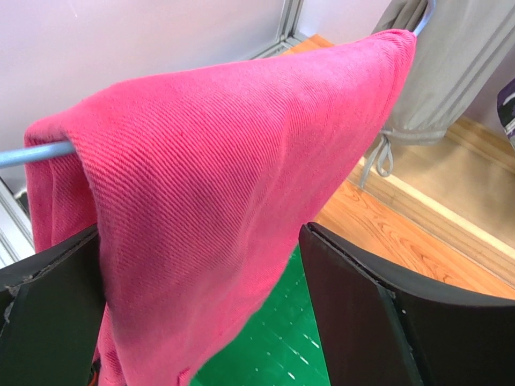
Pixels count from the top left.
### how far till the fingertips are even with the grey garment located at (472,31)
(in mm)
Around 305 mm to go.

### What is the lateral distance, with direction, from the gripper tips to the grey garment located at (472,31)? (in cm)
About 29.7 cm to the right, I think.

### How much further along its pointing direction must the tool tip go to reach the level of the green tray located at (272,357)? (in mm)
I'd say 34 mm.

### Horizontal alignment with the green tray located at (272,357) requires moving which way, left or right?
My answer: right.

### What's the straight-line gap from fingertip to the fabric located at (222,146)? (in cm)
That's about 4.5 cm.

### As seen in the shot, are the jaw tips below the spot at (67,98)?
Yes.

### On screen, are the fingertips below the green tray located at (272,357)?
No.

